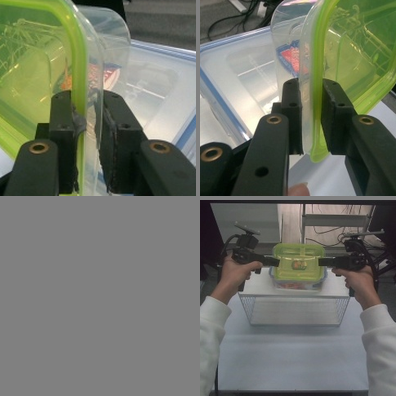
### What's the distance to the spot at pixel column 2, row 48 from the camera position? Tell me briefly.
Somewhere near 0.174 metres.

### Which one is deeper in the image, the spot at pixel column 32, row 37 or the spot at pixel column 158, row 39? Tell me briefly.
Farther: the spot at pixel column 158, row 39

### What distance separates the spot at pixel column 37, row 23 from the camera? Tell me briefly.
About 0.147 metres from the camera.

### The spot at pixel column 66, row 129 or the spot at pixel column 163, row 20, farther from camera? Tell me briefly.
The spot at pixel column 163, row 20 is the farther one.

### Along the viewing direction, how far away is the spot at pixel column 120, row 138? Tell me briefly.
0.075 metres, roughly.

